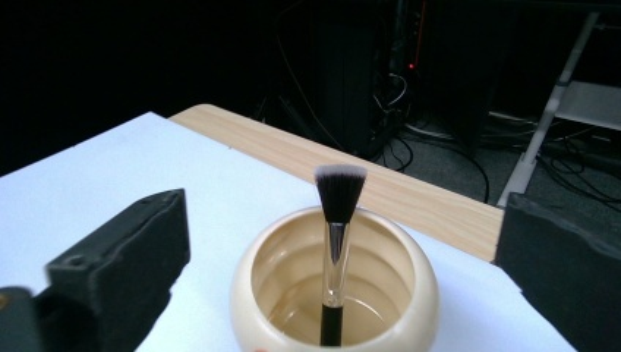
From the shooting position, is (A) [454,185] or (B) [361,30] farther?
(A) [454,185]

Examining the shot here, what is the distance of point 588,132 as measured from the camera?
143.6 centimetres

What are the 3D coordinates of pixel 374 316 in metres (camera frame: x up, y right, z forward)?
(-0.099, 0.045, 0.225)

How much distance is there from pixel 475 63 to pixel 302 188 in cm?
115.8

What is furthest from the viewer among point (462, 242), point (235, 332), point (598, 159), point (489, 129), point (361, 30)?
point (489, 129)

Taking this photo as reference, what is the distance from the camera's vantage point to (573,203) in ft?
4.05

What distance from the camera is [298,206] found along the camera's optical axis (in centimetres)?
32.6

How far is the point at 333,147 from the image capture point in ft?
4.94

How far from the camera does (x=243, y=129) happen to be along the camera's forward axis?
0.50 meters

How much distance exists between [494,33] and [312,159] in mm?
1022

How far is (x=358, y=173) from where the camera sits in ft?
0.55

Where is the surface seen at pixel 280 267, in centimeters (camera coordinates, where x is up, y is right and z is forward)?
(-5.7, -1.8, 19.9)

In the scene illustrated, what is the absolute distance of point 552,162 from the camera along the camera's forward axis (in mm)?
1435

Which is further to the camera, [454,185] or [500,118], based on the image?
[500,118]

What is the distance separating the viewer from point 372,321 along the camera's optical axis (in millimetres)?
223

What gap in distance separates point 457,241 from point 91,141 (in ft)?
1.65

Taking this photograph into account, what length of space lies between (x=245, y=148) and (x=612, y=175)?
1630mm
